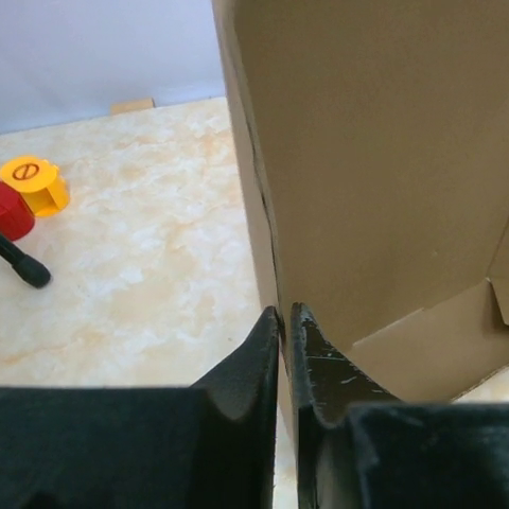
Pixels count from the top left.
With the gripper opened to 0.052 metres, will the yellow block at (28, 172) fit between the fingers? yes
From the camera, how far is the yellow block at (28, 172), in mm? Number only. 419
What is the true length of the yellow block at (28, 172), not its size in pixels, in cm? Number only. 6.6
